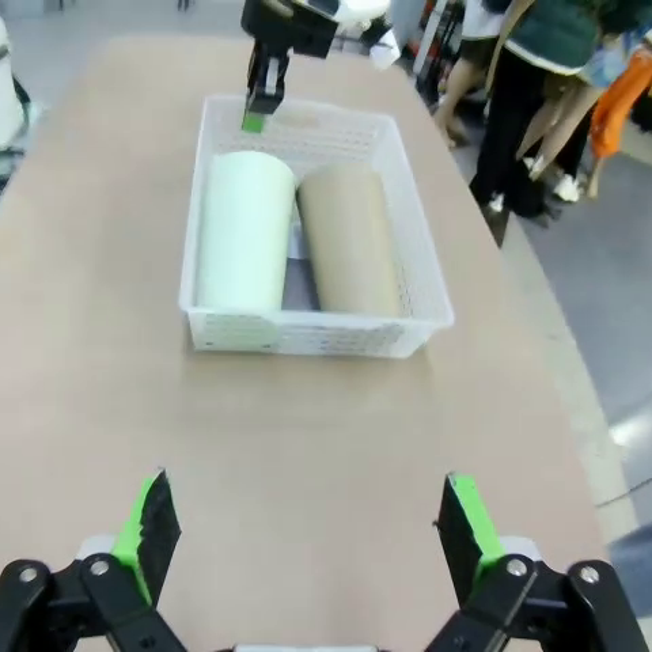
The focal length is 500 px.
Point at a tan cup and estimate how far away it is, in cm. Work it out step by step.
Location: (352, 238)
Edges: (307, 249), (389, 236)
Apparent size = √((389 − 307)² + (249 − 236)²) = 83 px
True size ≈ 7.2 cm
Distance = focal length × true size / apparent size = 500 × 7.2 / 83 = 43.4 cm
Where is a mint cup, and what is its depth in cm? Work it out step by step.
Location: (243, 231)
Edges: (201, 225), (288, 236)
Apparent size = √((288 − 201)² + (236 − 225)²) = 88 px
True size ≈ 7.3 cm
Distance = focal length × true size / apparent size = 500 × 7.3 / 88 = 41.5 cm
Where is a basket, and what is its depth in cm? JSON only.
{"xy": [304, 330], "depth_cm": 38.3}
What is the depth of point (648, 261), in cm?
225.2
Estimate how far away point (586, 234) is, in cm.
223.2
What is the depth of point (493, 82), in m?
1.625
